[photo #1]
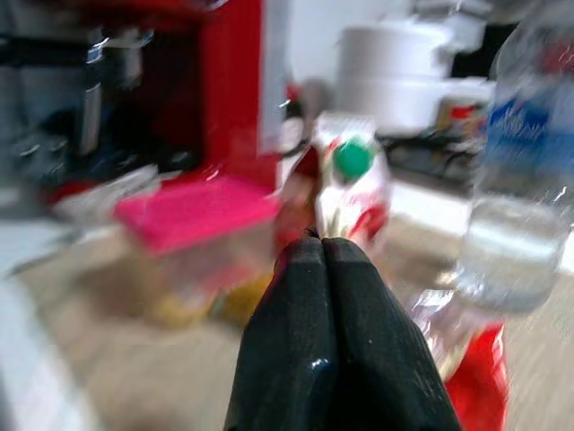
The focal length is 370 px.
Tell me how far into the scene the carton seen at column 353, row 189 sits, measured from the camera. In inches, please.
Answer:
10.0 in
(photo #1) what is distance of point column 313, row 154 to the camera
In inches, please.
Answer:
9.8 in
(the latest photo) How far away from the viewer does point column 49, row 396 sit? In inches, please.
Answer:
6.5 in
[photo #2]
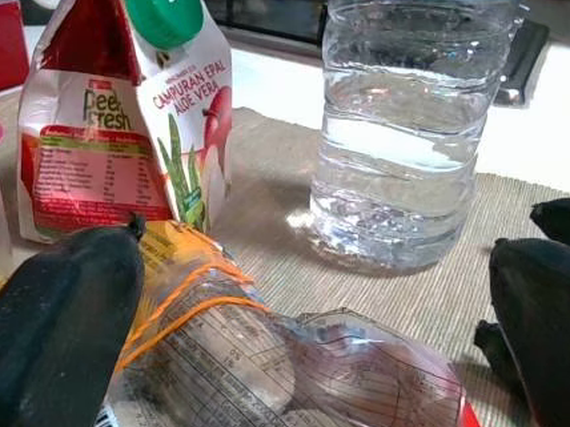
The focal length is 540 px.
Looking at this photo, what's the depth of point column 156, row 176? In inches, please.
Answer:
7.1 in
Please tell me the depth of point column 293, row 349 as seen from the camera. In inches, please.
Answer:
4.7 in
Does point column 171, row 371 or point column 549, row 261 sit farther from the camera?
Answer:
point column 171, row 371
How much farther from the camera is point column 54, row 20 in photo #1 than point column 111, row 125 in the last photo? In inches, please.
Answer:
4.9 in
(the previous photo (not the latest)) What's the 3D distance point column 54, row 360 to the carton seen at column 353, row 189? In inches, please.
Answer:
7.9 in
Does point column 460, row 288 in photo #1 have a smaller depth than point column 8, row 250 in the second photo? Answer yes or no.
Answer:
no
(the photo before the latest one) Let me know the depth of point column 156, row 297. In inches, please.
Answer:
7.7 in
